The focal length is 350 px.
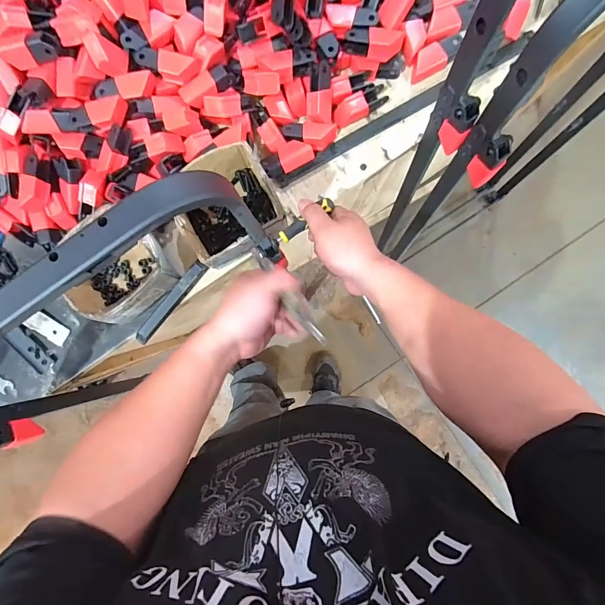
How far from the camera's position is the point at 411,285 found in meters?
0.38

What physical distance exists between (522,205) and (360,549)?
59.85 inches

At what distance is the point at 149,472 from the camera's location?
1.021ft

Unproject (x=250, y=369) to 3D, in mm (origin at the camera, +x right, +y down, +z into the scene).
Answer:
(-180, 239, 1208)

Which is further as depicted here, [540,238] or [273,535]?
[540,238]

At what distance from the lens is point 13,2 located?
529mm

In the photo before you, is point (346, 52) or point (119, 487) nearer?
point (119, 487)

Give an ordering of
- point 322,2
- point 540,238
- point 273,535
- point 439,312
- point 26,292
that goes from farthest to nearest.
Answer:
1. point 540,238
2. point 322,2
3. point 439,312
4. point 26,292
5. point 273,535

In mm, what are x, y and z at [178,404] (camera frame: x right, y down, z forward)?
(-125, 104, 343)

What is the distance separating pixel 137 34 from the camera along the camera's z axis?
543mm

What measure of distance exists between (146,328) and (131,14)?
1.492ft

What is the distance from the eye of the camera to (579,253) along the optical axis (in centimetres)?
144.6

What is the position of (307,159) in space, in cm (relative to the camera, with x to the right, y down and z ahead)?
(0.7, -22.6, 59.2)

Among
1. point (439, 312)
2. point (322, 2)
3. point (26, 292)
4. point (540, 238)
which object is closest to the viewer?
point (26, 292)

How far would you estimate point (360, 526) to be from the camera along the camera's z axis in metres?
0.24

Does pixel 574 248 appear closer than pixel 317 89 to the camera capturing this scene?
No

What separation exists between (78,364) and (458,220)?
53.18 inches

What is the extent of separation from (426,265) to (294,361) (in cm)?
61.4

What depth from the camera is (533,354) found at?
303 mm

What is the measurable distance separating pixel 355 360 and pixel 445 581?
1204 millimetres

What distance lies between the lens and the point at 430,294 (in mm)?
373

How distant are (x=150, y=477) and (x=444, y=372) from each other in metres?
0.30

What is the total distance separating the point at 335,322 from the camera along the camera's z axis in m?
1.38
